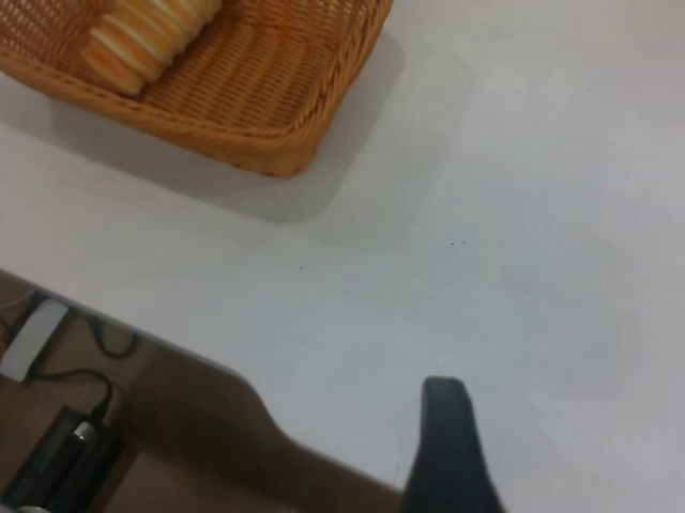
Query: Need depth of the white box at (x=32, y=332) from the camera. Measure in mm. Reply in plain English.
Result: The camera is separated from the white box at (x=32, y=332) by 1279 mm.
Query: For this image, is the camera closer to the surface at (x=137, y=77) or not, when compared with the surface at (x=447, y=374)? Yes or no?
Result: No.
Query: How far back from the lens is the bread at (x=145, y=32), in mm? Reply in plain English.
Result: The depth of the bread at (x=145, y=32) is 472 mm.
Query: Of the surface at (x=384, y=90) and the surface at (x=421, y=328), which one is farther from the camera? Reply in plain English.
Result: Between the surface at (x=421, y=328) and the surface at (x=384, y=90), the one lying at greater depth is the surface at (x=384, y=90).
